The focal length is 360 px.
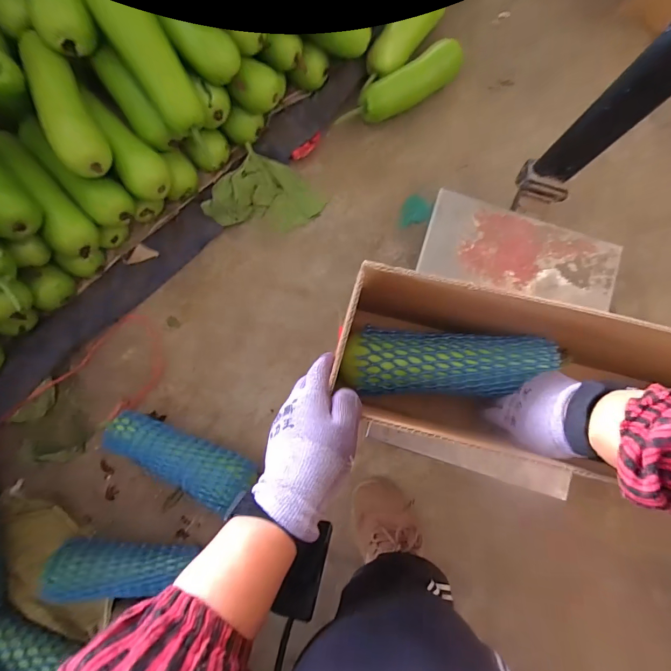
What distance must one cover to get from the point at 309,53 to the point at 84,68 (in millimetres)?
369

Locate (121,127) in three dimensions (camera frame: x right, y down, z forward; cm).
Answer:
(-32.9, -31.9, 55.9)

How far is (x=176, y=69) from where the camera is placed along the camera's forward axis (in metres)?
0.525

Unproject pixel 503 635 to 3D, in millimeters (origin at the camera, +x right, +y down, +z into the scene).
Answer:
(272, 486, 588)

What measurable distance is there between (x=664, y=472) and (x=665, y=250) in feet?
1.703

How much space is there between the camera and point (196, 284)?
633 millimetres

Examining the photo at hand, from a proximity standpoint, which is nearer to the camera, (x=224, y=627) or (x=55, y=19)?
(x=224, y=627)

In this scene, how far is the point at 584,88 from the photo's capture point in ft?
2.098

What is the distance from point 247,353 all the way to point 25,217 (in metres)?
0.361

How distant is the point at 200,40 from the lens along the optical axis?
517mm

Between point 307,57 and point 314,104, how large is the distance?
0.234 feet

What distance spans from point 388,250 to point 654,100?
1.211ft

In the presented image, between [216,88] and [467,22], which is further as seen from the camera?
[467,22]

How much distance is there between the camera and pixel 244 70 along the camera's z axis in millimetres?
557

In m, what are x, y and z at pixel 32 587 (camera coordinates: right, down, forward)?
(-0.465, 0.387, 0.558)

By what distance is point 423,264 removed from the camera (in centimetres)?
54.8

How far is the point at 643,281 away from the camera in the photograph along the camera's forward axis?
62.0 cm

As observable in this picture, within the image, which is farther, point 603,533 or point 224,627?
point 603,533

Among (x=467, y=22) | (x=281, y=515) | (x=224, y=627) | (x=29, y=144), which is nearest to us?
(x=224, y=627)

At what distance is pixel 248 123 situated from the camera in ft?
2.098

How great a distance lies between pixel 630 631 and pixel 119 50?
1177mm

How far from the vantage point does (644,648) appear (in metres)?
0.576

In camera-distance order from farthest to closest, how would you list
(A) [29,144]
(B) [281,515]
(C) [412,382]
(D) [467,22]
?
1. (D) [467,22]
2. (A) [29,144]
3. (C) [412,382]
4. (B) [281,515]
